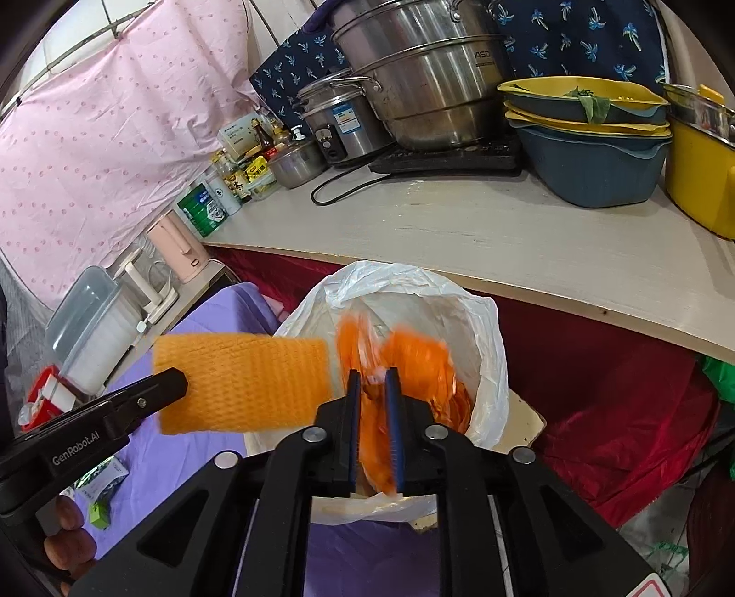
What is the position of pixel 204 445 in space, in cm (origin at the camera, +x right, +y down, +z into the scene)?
(-20.7, 17.1, 28.3)

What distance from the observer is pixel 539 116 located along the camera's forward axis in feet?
0.668

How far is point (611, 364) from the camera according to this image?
0.896ft

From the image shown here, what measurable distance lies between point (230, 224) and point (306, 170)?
12.80 inches

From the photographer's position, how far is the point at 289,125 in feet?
3.480

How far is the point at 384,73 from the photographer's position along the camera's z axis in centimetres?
31.5

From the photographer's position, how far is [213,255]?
95.4 centimetres

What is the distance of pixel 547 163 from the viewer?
250 millimetres

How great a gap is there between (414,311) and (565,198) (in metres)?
0.237

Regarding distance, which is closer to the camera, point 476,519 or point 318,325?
point 476,519

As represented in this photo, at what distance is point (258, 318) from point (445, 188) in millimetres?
424

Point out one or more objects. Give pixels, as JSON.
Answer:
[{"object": "blurred orange wrapper", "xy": [414, 358]}]

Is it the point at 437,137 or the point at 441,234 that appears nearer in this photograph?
the point at 441,234

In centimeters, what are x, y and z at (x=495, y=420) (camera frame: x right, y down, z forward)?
(8.2, 7.3, 16.3)

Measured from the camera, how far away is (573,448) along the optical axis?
0.423 meters

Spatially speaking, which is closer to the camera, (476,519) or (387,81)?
(476,519)

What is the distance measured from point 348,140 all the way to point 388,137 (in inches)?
4.03

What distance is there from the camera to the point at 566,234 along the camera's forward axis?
236mm
